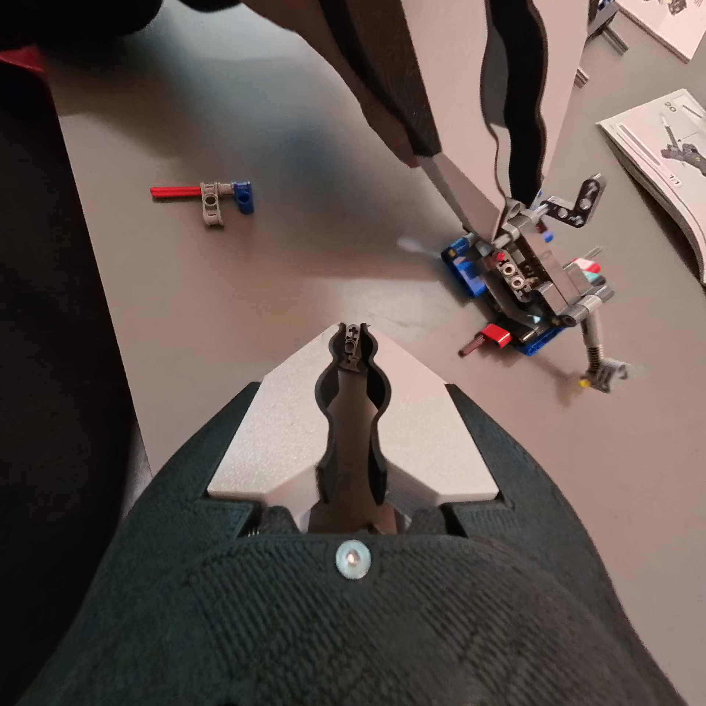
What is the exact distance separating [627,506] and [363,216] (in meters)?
0.222

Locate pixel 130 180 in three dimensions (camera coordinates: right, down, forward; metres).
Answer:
(-0.113, -0.087, 0.150)

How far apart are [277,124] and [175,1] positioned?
0.093 m

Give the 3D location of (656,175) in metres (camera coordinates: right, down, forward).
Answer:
(0.209, -0.122, 0.204)

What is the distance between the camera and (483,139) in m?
0.108

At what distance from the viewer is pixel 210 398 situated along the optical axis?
0.140 m

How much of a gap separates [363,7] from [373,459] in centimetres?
11.5

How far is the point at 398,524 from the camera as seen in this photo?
0.142 meters

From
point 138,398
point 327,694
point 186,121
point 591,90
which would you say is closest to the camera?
point 327,694

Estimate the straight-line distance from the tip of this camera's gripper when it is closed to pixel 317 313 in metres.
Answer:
0.020

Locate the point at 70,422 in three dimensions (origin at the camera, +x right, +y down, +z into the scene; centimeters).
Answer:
(-12.0, 3.0, 12.6)

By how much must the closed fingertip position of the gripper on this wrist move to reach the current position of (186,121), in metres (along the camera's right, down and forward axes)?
(-0.090, -0.111, 0.009)

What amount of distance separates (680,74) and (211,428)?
42.5 centimetres

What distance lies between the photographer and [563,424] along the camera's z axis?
0.169m

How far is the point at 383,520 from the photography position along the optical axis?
0.469 ft

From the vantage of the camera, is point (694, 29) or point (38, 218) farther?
point (694, 29)

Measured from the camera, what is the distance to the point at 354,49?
0.083m

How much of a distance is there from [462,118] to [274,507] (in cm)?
13.0

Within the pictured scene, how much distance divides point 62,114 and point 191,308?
4.73 inches

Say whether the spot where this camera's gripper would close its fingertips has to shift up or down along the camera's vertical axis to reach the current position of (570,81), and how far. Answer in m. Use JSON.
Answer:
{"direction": "up", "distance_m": 0.087}

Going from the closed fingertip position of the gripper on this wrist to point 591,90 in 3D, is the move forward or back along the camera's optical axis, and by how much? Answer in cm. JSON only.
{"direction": "forward", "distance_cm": 6.8}

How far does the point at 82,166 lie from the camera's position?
0.147 meters

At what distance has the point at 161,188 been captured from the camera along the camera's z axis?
0.147 metres

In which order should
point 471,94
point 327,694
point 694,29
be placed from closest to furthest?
point 327,694
point 471,94
point 694,29

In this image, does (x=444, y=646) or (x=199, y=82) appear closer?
(x=444, y=646)

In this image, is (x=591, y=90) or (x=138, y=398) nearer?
(x=138, y=398)

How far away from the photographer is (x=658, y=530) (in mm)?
167
